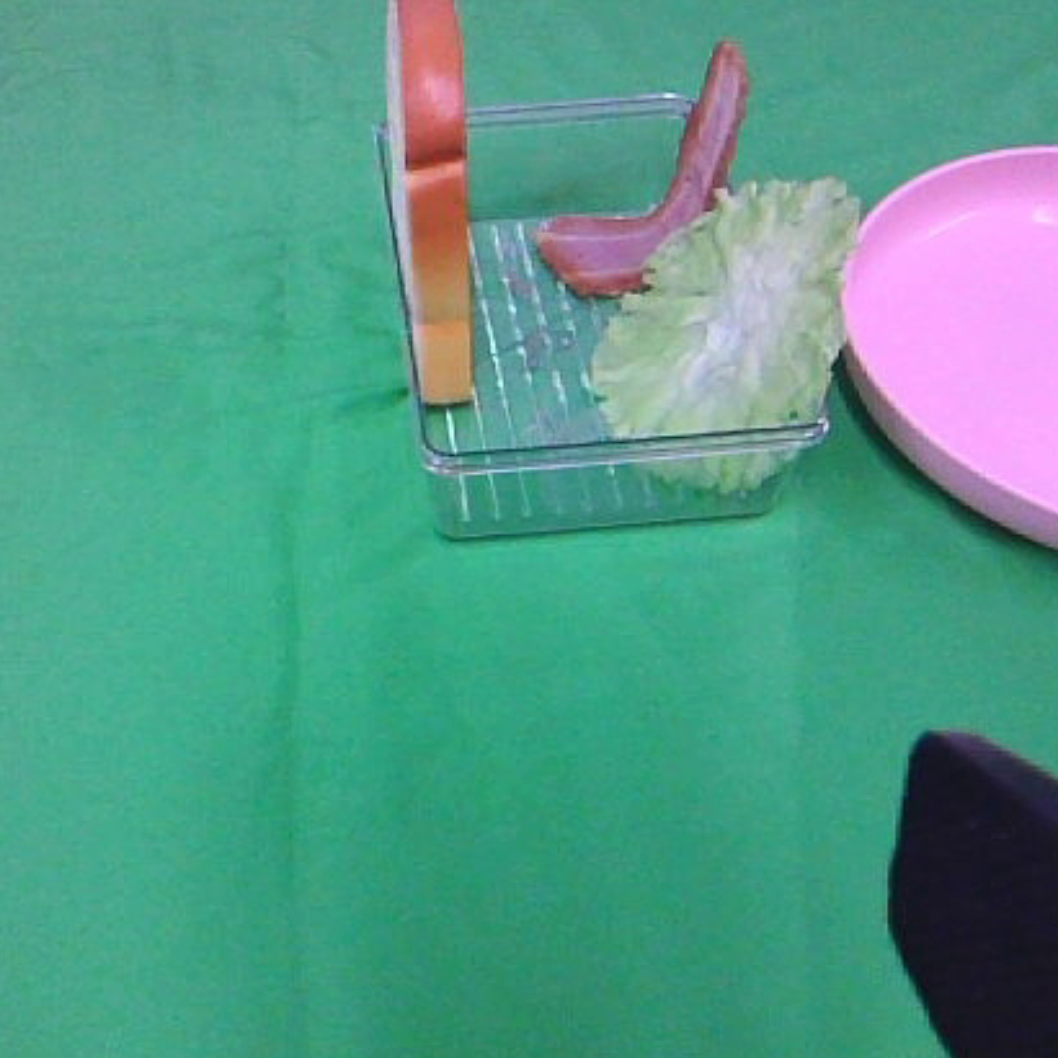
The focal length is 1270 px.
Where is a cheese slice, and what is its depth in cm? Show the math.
Position in the image: (424, 24)
Edge pixels: (395, 187), (464, 184)
Apparent span = sqrt((464 - 395)**2 + (187 - 184)**2) = 69 px
Real span ~ 2.2 cm
Depth = focal length * real span / apparent span = 1270 * 2.2 / 69 = 40.5 cm
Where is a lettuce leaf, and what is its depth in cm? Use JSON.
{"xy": [728, 344], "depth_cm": 46.3}
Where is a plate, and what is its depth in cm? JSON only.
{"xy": [1030, 287], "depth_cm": 51.1}
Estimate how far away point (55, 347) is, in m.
0.515
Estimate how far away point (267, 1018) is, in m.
0.347
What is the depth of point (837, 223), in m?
0.429
